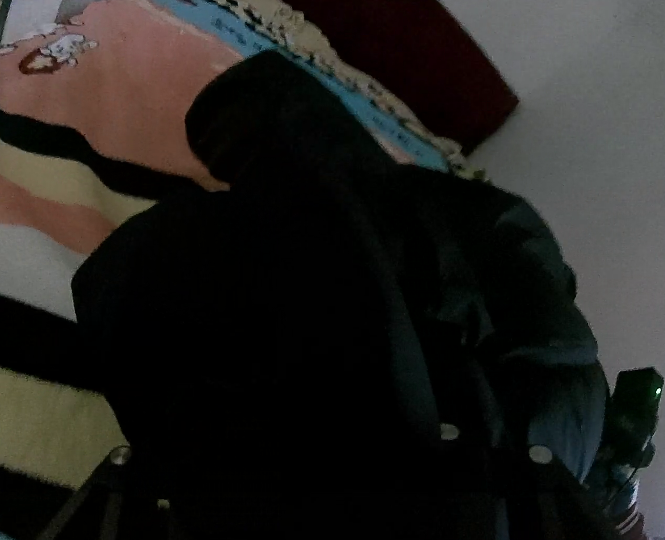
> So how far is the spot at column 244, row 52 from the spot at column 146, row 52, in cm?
My estimate is 33.1 cm.
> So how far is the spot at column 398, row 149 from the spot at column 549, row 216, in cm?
My estimate is 74.8 cm.
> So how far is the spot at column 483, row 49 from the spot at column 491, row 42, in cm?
My estimate is 8.2 cm.
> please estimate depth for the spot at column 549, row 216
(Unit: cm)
Close to 110.5 cm.
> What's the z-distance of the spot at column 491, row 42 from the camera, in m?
That's 1.148 m.
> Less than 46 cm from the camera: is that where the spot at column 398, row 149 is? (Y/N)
N
